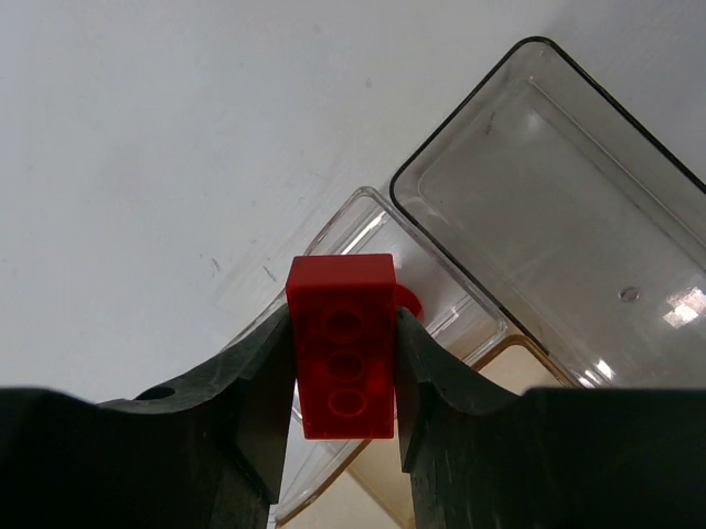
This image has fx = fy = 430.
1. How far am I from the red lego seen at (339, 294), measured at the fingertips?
1.0 inches, roughly.
